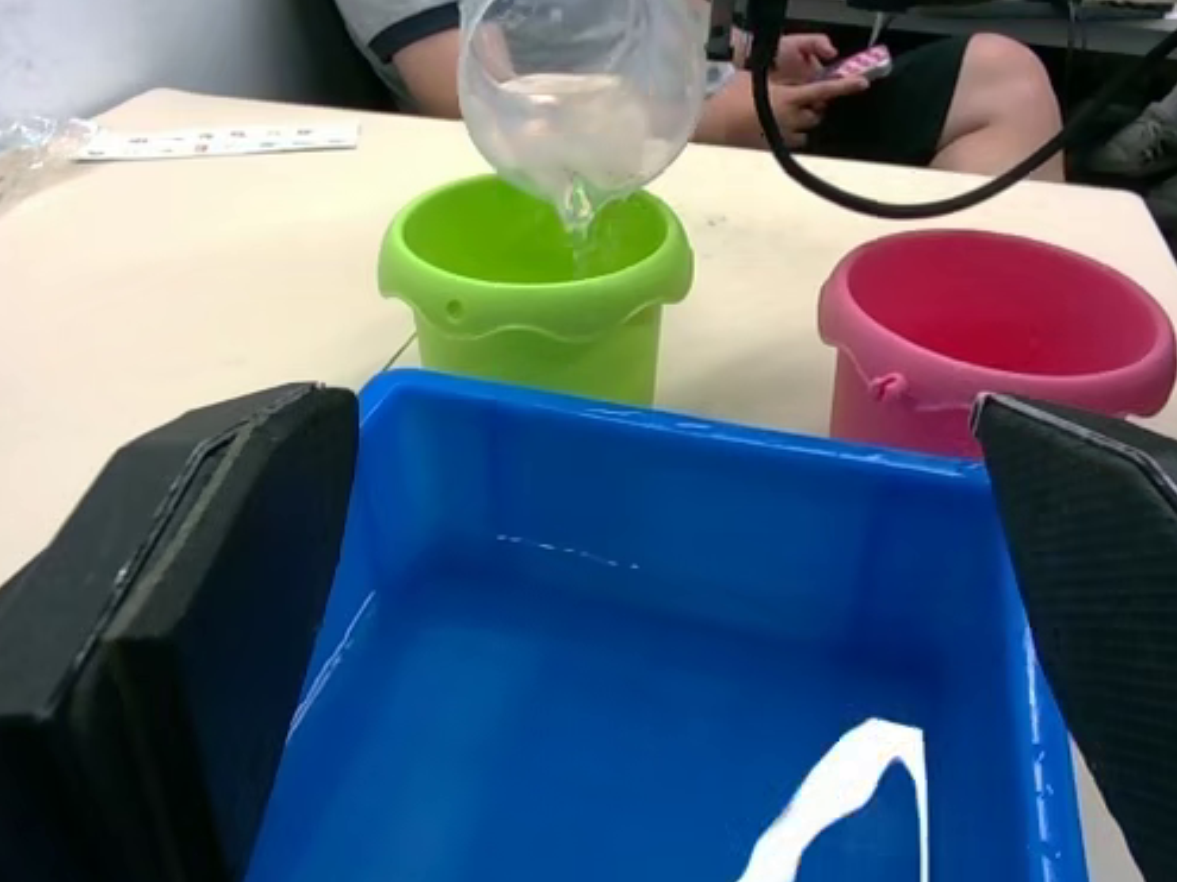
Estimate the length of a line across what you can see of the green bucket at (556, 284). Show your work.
True span ~ 10.3 cm
Edges: (382, 256), (668, 303)
Apparent span = sqrt((668 - 382)**2 + (303 - 256)**2) = 290 px
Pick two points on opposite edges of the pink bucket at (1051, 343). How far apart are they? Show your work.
True span ~ 10.7 cm
Edges: (828, 343), (1175, 343)
Apparent span = 1175 - 828 = 347 px
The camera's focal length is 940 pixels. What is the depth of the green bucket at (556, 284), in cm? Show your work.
Distance from the camera = focal length * true span / apparent span = 940 * 10.3 / 290 = 33.4 cm
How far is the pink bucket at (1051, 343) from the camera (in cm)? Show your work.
Distance from the camera = focal length * true span / apparent span = 940 * 10.7 / 347 = 29.0 cm
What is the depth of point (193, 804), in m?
0.06
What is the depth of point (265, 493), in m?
0.07
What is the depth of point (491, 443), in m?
0.30
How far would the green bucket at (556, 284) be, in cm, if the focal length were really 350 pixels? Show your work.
Distance from the camera = focal length * true span / apparent span = 350 * 10.3 / 290 = 12.4 cm
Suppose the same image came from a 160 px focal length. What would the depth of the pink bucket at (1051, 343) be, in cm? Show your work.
Distance from the camera = focal length * true span / apparent span = 160 * 10.7 / 347 = 4.9 cm
